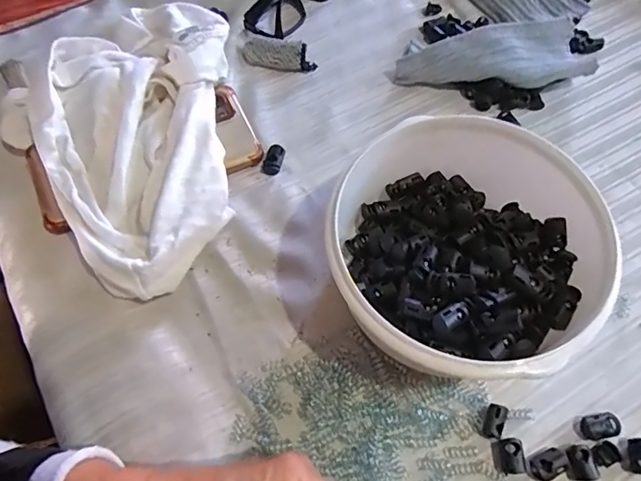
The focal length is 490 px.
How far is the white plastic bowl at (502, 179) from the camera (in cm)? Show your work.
Edge pixels: (324, 246), (621, 246)
Real size: about 18.8 cm
Size in pixels = 621 - 324 = 297 px
Distance from the camera = focal length * real size / size in pixels = 490 * 18.8 / 297 = 31.0 cm
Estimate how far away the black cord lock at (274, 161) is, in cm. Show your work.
Edge pixels: (279, 144), (267, 175)
Real size: about 2.6 cm
Size in pixels = sqrt((279 - 267)^2 + (175 - 144)^2) = 33 px
Distance from the camera = focal length * real size / size in pixels = 490 * 2.6 / 33 = 38.6 cm
